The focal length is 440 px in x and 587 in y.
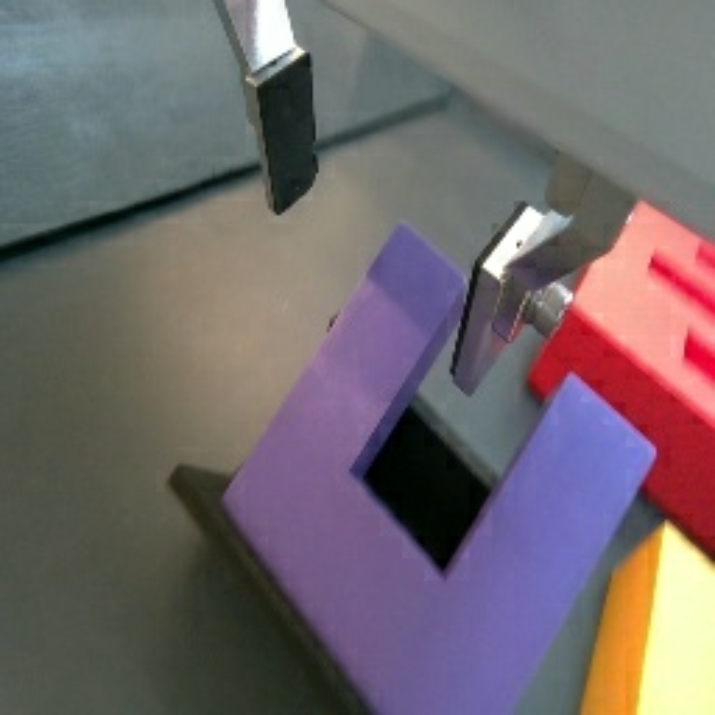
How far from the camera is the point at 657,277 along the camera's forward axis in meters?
0.301

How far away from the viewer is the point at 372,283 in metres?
0.156

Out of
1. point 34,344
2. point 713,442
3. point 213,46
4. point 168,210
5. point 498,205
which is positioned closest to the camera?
point 34,344

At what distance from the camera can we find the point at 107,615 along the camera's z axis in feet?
0.492

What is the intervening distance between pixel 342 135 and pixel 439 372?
216 mm

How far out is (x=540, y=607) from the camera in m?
0.126

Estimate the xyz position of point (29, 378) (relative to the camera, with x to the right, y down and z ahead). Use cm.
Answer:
(-14.1, 0.7, 18.9)

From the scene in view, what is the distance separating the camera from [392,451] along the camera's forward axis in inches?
7.40

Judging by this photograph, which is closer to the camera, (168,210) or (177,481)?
(177,481)

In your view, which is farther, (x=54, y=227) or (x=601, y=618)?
(x=54, y=227)

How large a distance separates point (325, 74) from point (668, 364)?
12.27 inches

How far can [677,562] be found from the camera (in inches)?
7.32

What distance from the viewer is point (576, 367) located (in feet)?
0.839

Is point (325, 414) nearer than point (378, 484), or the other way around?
point (325, 414)

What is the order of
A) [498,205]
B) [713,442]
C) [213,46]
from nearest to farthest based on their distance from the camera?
[713,442] → [213,46] → [498,205]

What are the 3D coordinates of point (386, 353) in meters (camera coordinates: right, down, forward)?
(0.013, -0.001, 0.150)

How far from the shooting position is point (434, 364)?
270mm

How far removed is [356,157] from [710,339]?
0.282 meters

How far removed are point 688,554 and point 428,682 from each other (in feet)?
0.461

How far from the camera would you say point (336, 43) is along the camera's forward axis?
0.397m

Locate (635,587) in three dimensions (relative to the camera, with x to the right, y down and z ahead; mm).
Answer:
(126, 77, 191)

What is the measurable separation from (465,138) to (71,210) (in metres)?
0.405

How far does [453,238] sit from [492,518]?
25.8cm
